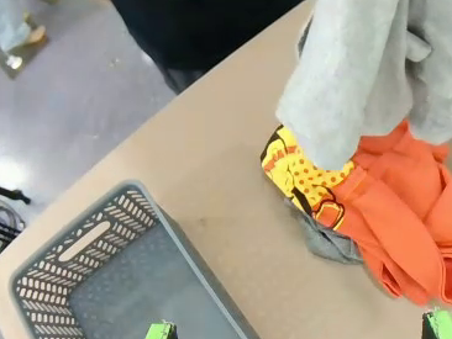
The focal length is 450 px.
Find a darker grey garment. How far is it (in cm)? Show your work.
Location: (326, 244)
Endpoints: (301, 229), (361, 262)
Size in pixels = sqrt((361 - 301)**2 + (262 - 229)**2) = 68 px
Actual size ~ 8.7 cm
Distance from the camera = focal length * actual size / size in pixels = 450 * 8.7 / 68 = 57.6 cm
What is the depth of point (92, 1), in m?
1.975
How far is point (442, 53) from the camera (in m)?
0.334
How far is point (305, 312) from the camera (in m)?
0.544
